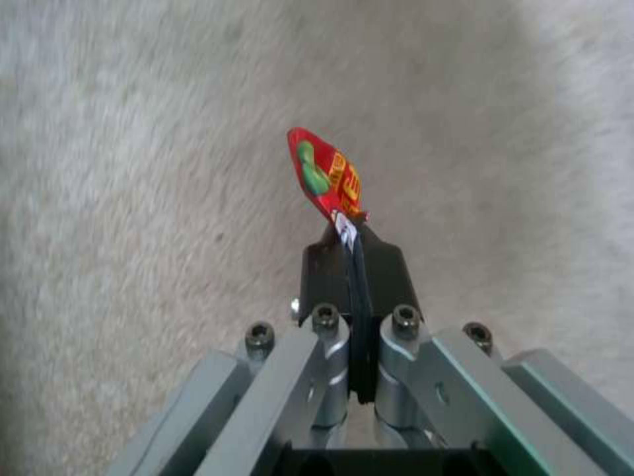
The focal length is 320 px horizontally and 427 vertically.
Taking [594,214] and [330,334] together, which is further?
[594,214]

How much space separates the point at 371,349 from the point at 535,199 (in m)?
0.17

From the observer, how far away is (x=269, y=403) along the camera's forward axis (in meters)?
0.07

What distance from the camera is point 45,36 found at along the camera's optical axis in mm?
200

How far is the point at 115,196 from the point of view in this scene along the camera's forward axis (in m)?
0.19

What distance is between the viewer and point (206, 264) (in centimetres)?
19.1

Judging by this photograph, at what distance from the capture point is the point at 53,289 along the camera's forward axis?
17.6 cm

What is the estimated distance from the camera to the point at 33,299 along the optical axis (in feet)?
0.57

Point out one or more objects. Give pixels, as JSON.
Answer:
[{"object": "small red wrapper", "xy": [327, 176]}]

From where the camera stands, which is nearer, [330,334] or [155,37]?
[330,334]

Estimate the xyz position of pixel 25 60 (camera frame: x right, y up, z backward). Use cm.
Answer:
(-17.9, 8.0, -19.6)

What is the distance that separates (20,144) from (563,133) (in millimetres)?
350

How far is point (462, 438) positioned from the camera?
74mm

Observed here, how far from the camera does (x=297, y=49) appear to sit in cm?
21.9

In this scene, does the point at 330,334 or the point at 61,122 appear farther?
the point at 61,122

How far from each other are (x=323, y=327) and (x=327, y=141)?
14.0cm

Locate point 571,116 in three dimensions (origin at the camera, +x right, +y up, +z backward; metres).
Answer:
(0.182, 0.064, -0.228)
